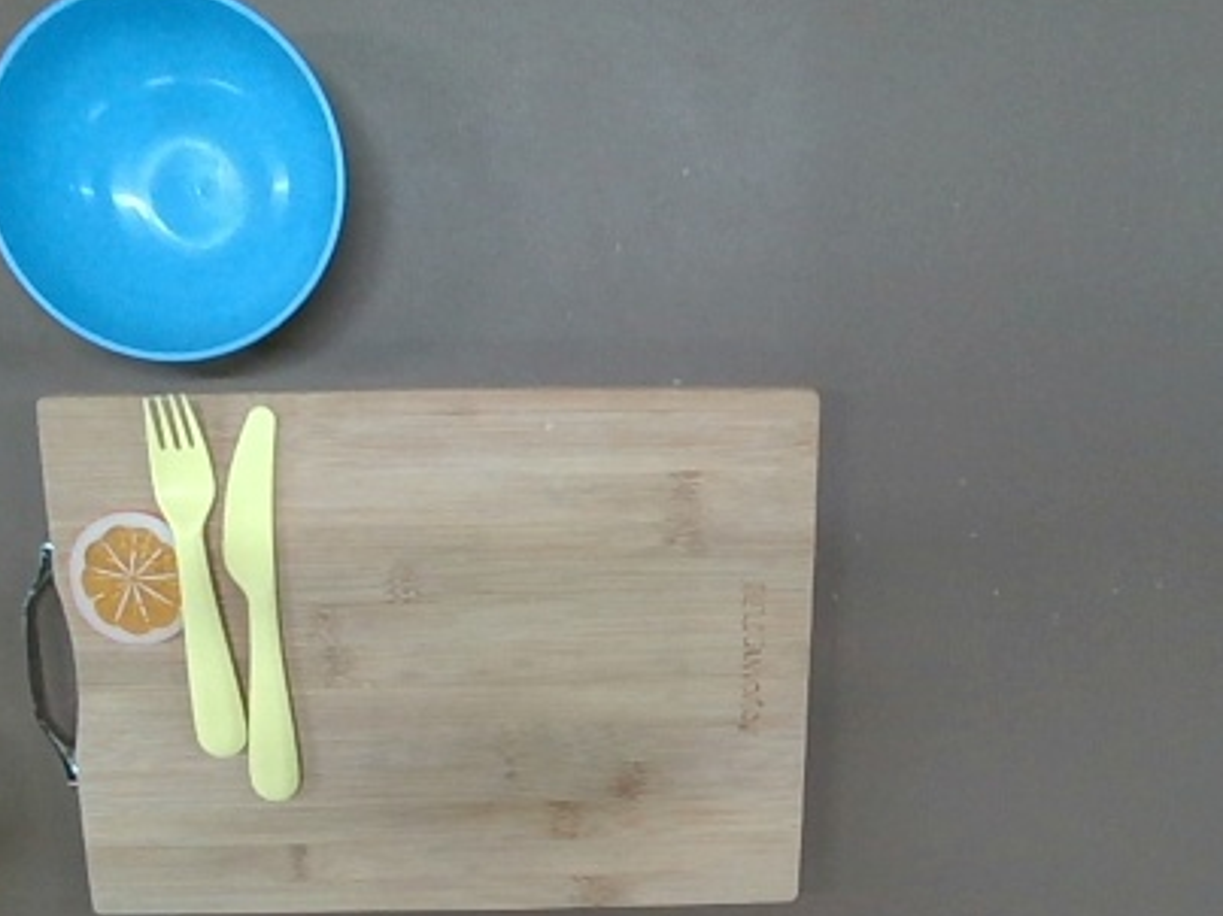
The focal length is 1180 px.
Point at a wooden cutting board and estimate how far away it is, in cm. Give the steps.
Location: (490, 659)
Edge pixels: (74, 655), (809, 646)
Span in pixels = √((809 − 74)² + (655 − 646)²) = 735 px
Physical span ≈ 32.1 cm
Depth = focal length × physical span / span in pixels = 1180 × 32.1 / 735 = 51.5 cm
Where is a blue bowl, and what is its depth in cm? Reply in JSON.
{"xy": [165, 165], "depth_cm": 46.5}
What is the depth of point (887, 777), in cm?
55.0
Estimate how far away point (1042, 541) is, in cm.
52.7
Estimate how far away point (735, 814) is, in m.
0.538
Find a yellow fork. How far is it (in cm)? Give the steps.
Location: (195, 580)
Edge pixels: (169, 395), (229, 757)
Span in pixels = √((229 − 169)² + (757 − 395)²) = 367 px
Physical span ≈ 15.8 cm
Depth = focal length × physical span / span in pixels = 1180 × 15.8 / 367 = 50.8 cm
